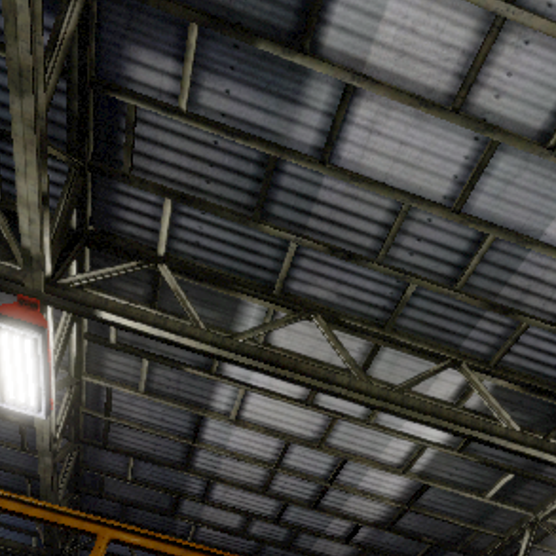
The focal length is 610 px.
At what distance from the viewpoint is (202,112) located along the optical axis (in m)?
6.10

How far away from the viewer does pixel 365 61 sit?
542 cm

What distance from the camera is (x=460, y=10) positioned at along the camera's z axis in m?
4.98

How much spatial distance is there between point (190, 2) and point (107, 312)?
3064 millimetres

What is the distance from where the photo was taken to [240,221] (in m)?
6.75

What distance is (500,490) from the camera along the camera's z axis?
9.20m

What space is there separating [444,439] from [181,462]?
4.62 metres

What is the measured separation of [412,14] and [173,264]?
147 inches

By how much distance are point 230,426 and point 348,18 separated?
20.8 feet

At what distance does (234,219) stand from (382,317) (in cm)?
215

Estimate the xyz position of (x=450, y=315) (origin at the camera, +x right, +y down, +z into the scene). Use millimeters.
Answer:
(2081, 472, 7066)

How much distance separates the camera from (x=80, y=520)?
401 centimetres

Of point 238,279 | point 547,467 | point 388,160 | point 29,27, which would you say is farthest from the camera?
point 547,467

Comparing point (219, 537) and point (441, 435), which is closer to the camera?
point (441, 435)

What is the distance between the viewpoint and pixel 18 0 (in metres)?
4.54

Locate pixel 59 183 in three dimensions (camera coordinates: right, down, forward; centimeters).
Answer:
(-236, -100, 705)

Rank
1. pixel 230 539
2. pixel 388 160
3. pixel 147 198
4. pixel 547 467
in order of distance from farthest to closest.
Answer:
1. pixel 230 539
2. pixel 547 467
3. pixel 147 198
4. pixel 388 160

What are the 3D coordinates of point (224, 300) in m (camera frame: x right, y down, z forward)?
(-0.63, 0.32, 7.70)

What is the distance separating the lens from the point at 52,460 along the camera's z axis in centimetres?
911

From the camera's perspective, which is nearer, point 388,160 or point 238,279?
point 388,160

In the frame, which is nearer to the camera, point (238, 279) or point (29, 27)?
point (29, 27)

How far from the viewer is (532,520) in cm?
927

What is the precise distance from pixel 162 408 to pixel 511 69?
6940 millimetres
